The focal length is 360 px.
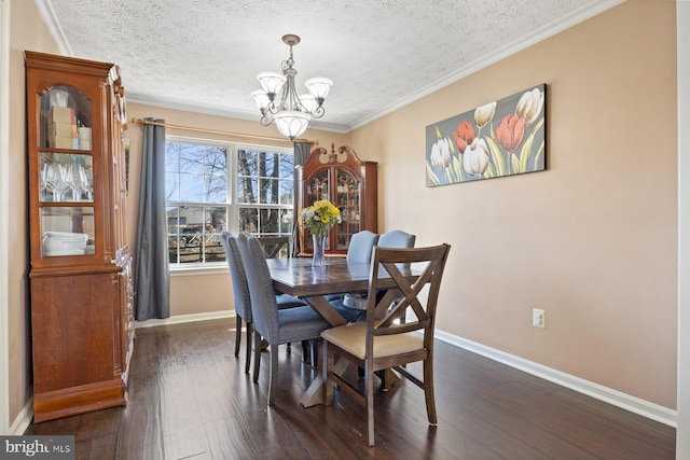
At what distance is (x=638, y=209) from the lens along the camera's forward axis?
215 cm

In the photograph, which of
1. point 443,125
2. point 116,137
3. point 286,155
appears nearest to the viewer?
point 116,137

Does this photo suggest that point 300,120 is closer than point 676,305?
No

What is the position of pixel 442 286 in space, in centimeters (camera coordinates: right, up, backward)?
(96, -55, -355)

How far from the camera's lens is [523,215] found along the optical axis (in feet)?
9.23

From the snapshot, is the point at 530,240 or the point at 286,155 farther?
the point at 286,155

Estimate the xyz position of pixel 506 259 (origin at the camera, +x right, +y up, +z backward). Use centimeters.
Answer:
(131, -24, -295)

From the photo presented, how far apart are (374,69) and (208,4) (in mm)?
1508

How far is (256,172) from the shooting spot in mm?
4691

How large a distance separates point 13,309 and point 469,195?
3234 mm

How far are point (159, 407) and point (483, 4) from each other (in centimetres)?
324

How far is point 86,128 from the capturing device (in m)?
2.22

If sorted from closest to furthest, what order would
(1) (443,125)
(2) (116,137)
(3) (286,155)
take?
(2) (116,137) → (1) (443,125) → (3) (286,155)

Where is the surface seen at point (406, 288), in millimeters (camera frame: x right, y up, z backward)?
(314, -295, -1837)

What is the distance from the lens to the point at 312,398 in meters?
2.19

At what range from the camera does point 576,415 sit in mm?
2094

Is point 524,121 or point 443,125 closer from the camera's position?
point 524,121

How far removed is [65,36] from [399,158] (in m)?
3.18

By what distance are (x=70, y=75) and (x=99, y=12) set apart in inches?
23.1

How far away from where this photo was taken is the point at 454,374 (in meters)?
2.69

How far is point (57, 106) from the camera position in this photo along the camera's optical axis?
7.11 ft

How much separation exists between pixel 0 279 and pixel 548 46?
357cm

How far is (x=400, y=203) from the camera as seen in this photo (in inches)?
165
